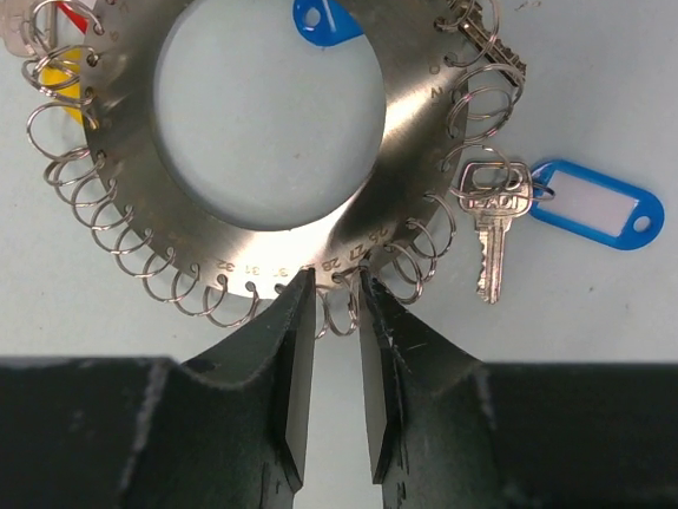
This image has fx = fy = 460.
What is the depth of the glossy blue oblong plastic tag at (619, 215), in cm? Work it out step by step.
Actual size ≈ 3.8 cm
Endpoints: (553, 190), (659, 230)
Size in pixels = √((659 − 553)² + (230 − 190)²) = 113 px
Distance = focal length × actual size ÷ size in pixels = 460 × 3.8 ÷ 113 = 15.5 cm
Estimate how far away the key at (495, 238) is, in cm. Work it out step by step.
Actual size ≈ 5.2 cm
Endpoints: (495, 163), (495, 302)
Size in pixels = 302 − 163 = 139 px
Distance = focal length × actual size ÷ size in pixels = 460 × 5.2 ÷ 139 = 17.2 cm
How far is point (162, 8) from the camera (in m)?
0.167
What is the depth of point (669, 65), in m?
0.155
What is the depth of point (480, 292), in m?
0.176
